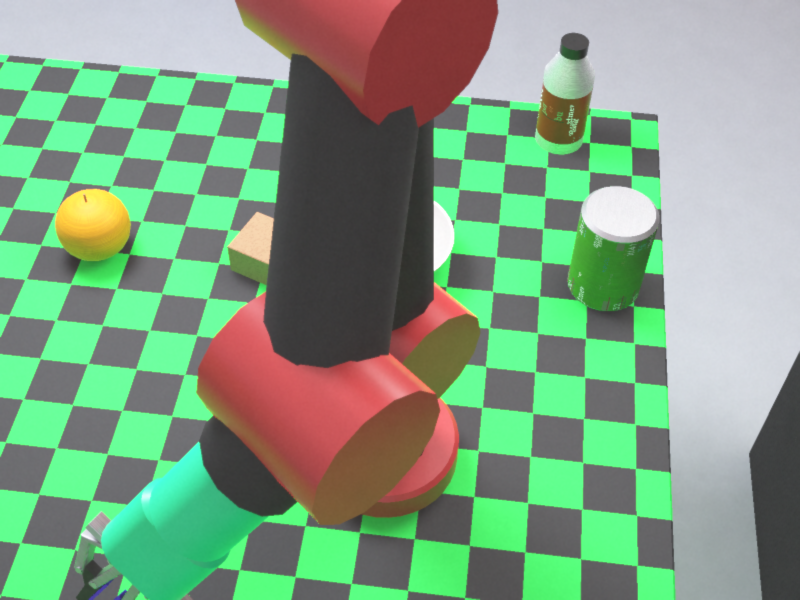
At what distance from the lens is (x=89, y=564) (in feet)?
2.53

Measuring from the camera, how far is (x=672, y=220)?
217.7 centimetres

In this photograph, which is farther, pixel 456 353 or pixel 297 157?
pixel 456 353

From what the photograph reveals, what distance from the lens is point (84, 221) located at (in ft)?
3.56

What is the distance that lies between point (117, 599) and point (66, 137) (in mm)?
654

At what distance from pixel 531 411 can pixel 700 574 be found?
82.0 cm

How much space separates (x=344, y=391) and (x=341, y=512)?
83 millimetres

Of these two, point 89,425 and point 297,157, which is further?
point 89,425

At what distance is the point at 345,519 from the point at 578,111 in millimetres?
686

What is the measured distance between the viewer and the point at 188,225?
1.17 m

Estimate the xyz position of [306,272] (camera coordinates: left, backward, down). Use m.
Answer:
(0.051, -0.602, -0.015)

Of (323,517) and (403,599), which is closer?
(323,517)

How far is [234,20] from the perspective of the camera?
2569 mm

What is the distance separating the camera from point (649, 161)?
1.24 meters

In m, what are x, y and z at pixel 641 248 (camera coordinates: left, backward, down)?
(-0.228, -1.033, -0.049)

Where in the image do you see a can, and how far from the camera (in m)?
(612,248), 1.028 m

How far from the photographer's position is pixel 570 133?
4.018 ft

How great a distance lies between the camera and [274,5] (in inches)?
23.02
